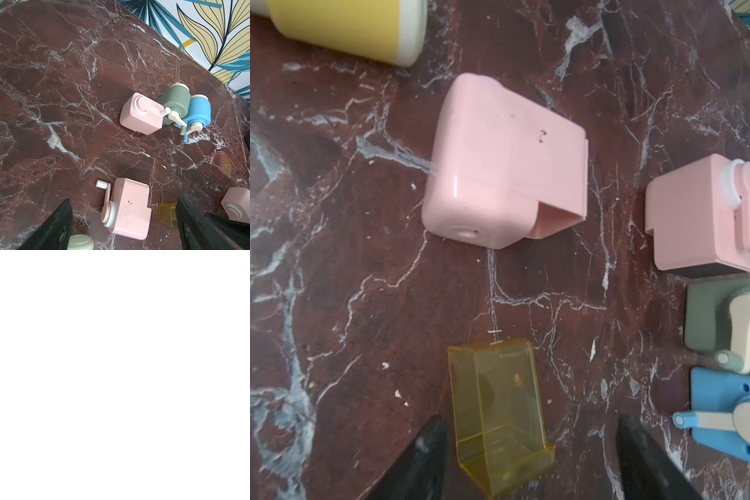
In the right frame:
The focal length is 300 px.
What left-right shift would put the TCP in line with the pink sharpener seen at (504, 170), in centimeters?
Probably 1.4 centimeters left.

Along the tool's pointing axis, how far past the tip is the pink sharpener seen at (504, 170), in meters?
I'd say 0.076 meters.

